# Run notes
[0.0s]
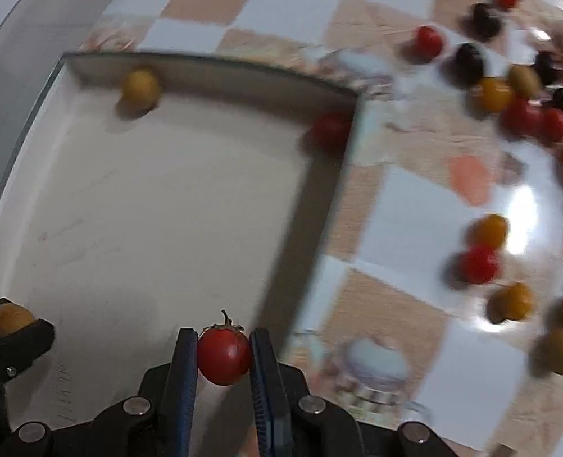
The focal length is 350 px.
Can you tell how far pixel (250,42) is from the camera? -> I'd say 216 mm.
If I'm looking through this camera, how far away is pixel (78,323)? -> The camera is 182 mm from pixel (78,323).
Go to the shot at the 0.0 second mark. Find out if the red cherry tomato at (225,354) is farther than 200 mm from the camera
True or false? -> False.
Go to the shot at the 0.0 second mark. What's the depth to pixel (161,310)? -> Estimated at 180 mm.
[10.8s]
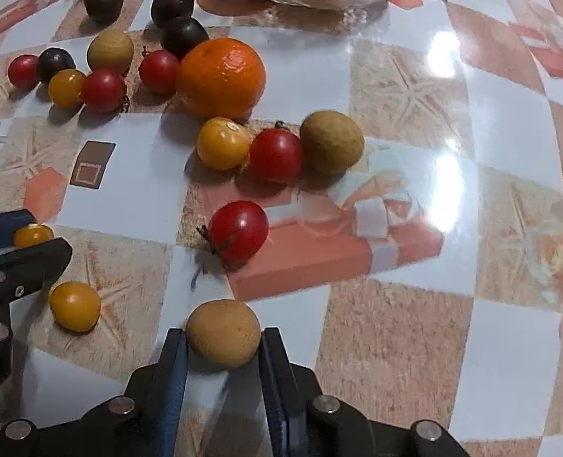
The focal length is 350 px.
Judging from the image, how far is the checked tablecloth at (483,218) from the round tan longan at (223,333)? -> It's about 126 mm.
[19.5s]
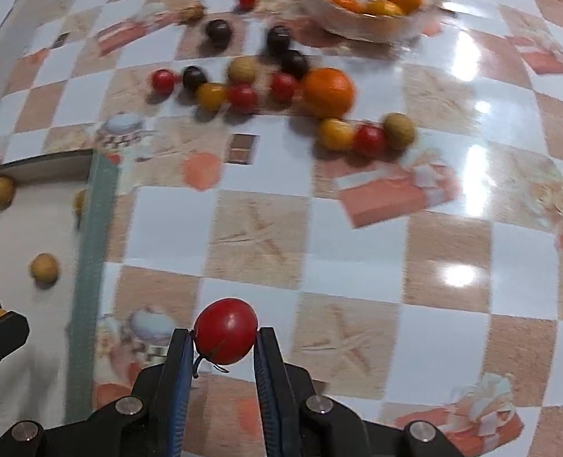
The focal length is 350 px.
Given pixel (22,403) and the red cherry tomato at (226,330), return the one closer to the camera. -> The red cherry tomato at (226,330), by the look of it.
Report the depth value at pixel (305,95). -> Looks like 231 mm.
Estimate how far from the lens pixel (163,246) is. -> Maybe 239 mm.
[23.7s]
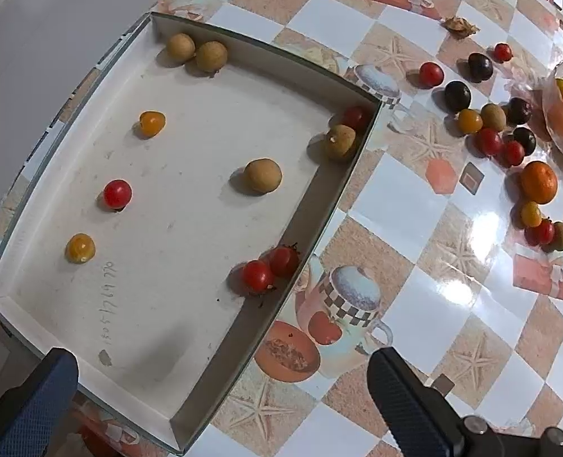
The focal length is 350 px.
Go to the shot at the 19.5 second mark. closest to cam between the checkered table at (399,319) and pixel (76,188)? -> The checkered table at (399,319) is in front.
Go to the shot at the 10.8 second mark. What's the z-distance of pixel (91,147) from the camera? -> I'd say 155 mm.
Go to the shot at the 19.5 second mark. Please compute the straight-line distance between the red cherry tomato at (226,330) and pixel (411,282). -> Best guess: 147 mm.
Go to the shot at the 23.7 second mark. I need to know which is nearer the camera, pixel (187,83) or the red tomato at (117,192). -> It looks like the red tomato at (117,192) is nearer.
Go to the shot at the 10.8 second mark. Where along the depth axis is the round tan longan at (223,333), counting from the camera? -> It's roughly 108 mm from the lens.
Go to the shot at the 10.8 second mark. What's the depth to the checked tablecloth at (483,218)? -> About 143 mm.
